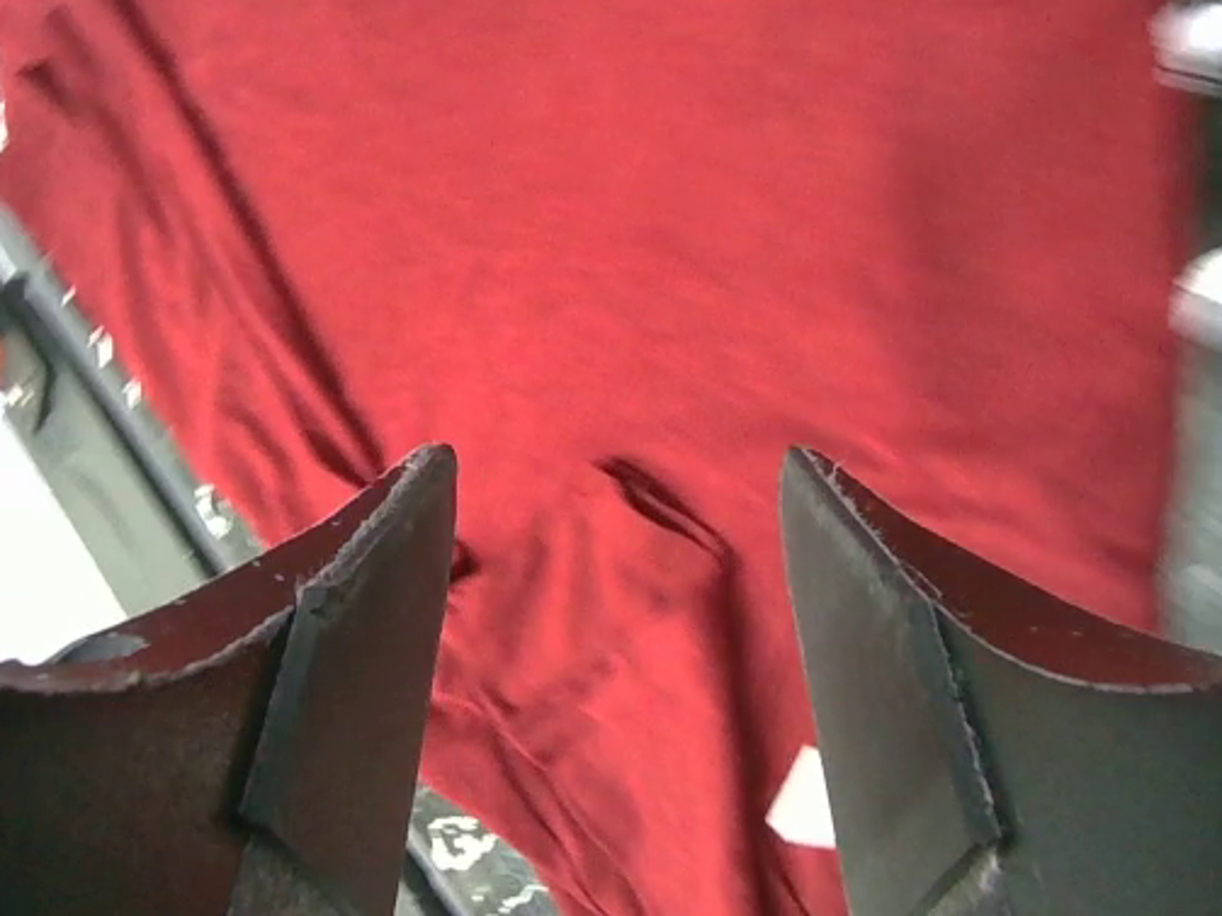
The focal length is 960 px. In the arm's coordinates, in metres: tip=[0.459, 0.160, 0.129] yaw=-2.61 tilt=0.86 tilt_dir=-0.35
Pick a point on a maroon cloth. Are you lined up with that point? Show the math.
Maroon cloth: at (657, 132)
Where the gripper would land if lowered straight down: (899, 323)
Error right in the picture ≈ -0.075 m
Error up in the picture ≈ 0.046 m
Picture right, in the arm's axes = (cos(yaw), sin(yaw)) = (cos(-2.61), sin(-2.61)) = (-0.862, -0.507)
Picture up, in the arm's axes = (-sin(yaw), cos(yaw)) = (0.507, -0.862)
Move = error right × picture right + error up × picture up = -0.075 × (-0.862, -0.507) + 0.046 × (0.507, -0.862) = (0.088, -0.002) m
Target = tip + move = (0.459, 0.160) + (0.088, -0.002) = (0.547, 0.158) m
Distance to move = √(0.088² + (-0.002)²) = 0.088 m
Lined up (within 0.02 m)? 0.088 ≥ 0.02, so no
